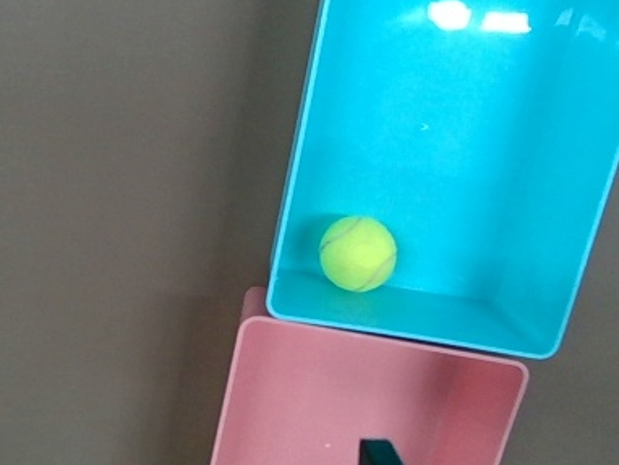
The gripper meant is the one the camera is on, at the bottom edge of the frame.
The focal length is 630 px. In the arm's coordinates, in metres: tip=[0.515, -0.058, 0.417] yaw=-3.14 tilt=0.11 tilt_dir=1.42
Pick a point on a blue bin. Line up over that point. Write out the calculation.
Blue bin: pixel (616, 140)
Spot straight below the gripper: (211, 188)
Offset right in the image ≈ 0.307 m
Offset up in the image ≈ 0.052 m
Image right, in the arm's axes = (cos(yaw), sin(yaw)) = (cos(-3.14), sin(-3.14)) = (-1.000, -0.002)
Image up, in the arm's axes = (-sin(yaw), cos(yaw)) = (0.002, -1.000)
Move = offset right · image right + offset up · image up = 0.307 · (-1.000, -0.002) + 0.052 · (0.002, -1.000) = (-0.307, -0.053) m
Target = tip + move = (0.515, -0.058) + (-0.307, -0.053) = (0.208, -0.111) m
Distance to move = √((-0.307)² + (-0.053)²) = 0.312 m
Lined up to begin with (within 0.02 m)? 0.312 ≥ 0.02, so no
